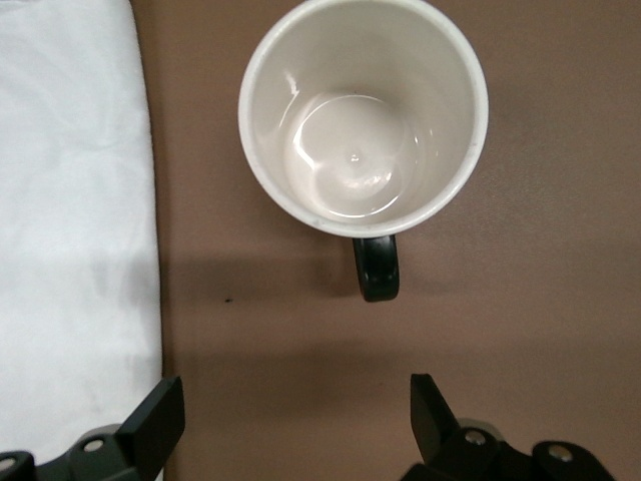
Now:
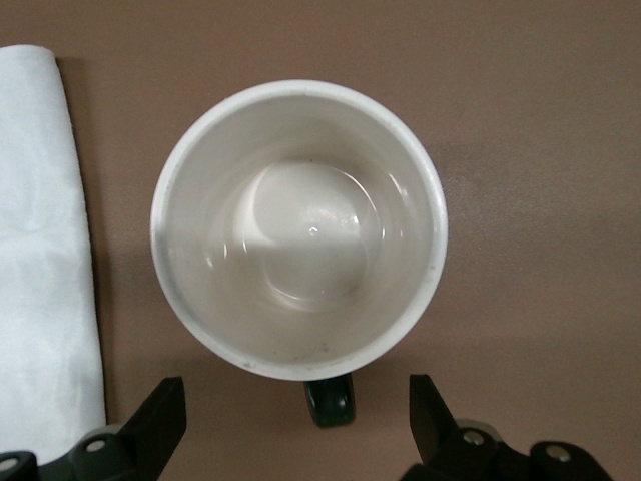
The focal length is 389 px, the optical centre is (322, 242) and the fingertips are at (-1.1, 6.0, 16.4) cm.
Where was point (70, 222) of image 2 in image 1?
[137, 140]
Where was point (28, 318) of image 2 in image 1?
[99, 222]
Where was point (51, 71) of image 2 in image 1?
[126, 6]
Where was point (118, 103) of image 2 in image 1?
[182, 39]
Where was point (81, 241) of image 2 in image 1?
[146, 158]
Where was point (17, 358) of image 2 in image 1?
[88, 258]
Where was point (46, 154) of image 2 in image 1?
[120, 79]
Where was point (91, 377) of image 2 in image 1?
[151, 280]
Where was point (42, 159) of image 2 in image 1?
[116, 83]
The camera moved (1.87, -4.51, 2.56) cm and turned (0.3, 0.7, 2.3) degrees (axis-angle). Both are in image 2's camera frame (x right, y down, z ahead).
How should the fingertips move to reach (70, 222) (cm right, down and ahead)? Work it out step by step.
In image 1: (137, 140)
Lens distortion: small
With the camera's turn undone = (137, 140) rotated by (-0.3, -0.7, -2.3) degrees = (127, 149)
Shift in y = 149 - 222 = -73 px
Pixels from centre = 149 - 242 = -93 px
Depth = (focal length · move down - pixels from centre · move ahead) / shift = (389 · (-4.51) - (-93) · 2.56) / (-73) = (-1754.39 - (-238.08)) / (-73) = -1516.31 / (-73) = 20.8 cm
Right of the camera ≈ -13.7 cm
Down from the camera ≈ -1.0 cm
Offset = (right, down, depth) - fingertips = (-13.7, -1.0, 20.8) - (-1.1, 6.0, 16.4) = (-12.6, -7.0, 4.4) cm
Between the fingers? no
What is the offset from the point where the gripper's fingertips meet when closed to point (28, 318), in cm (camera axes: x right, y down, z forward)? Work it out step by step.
In image 1: (99, 222)
Lens distortion: small
With the camera's turn undone = (99, 222) rotated by (-0.3, -0.7, -2.3) degrees = (92, 233)
Shift in y = 233 - 318 = -85 px
Pixels from centre = 233 - 242 = -9 px
Depth = (focal length · move down - pixels from centre · move ahead) / shift = (389 · (-4.51) - (-9) · 2.56) / (-85) = (-1754.39 - (-23.04)) / (-85) = -1731.35 / (-85) = 20.4 cm
Right of the camera ≈ -15.6 cm
Down from the camera ≈ 4.0 cm
Offset = (right, down, depth) - fingertips = (-15.6, 4.0, 20.4) - (-1.1, 6.0, 16.4) = (-14.5, -2.0, 4.0) cm
Between the fingers? no
